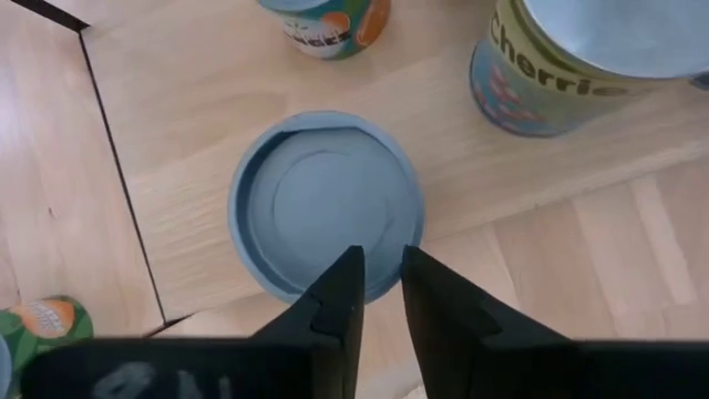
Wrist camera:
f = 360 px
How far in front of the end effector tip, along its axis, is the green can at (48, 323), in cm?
around 11.5 cm
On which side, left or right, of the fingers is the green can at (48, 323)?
left
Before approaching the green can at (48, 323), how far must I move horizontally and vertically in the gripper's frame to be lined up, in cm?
23.1 cm to the left and 11.9 cm down
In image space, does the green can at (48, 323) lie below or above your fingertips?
below
